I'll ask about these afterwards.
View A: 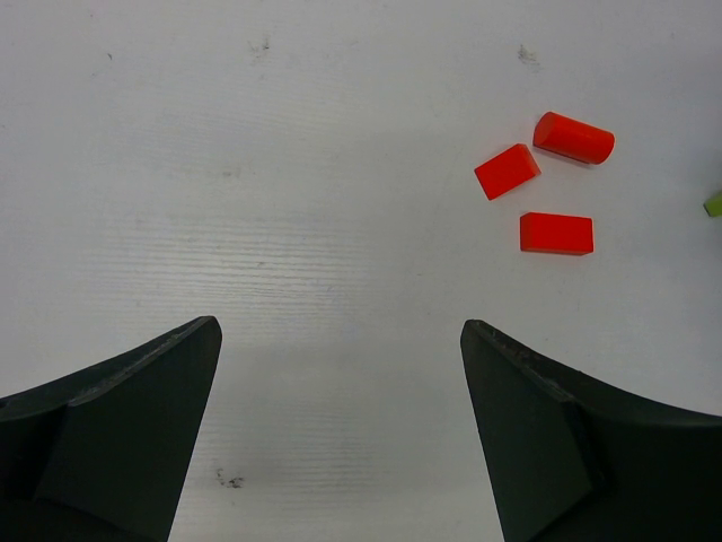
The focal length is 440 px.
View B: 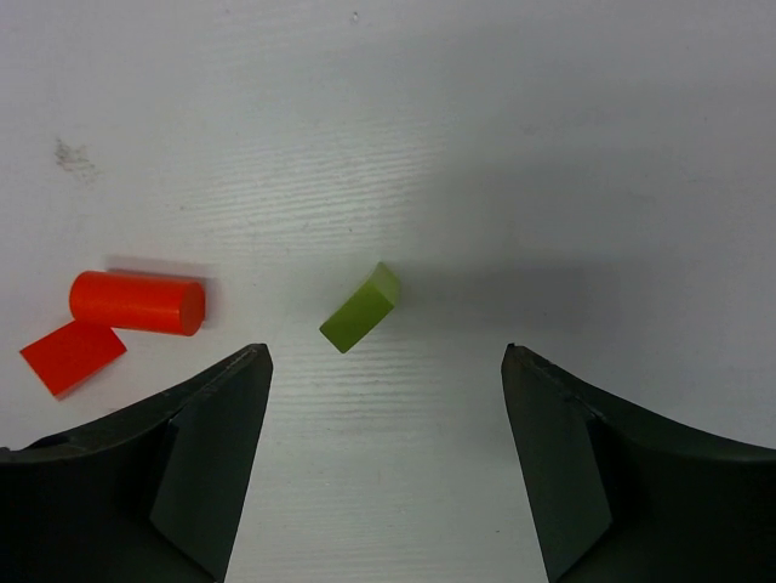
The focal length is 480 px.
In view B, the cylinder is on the left.
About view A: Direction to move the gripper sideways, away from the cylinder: left.
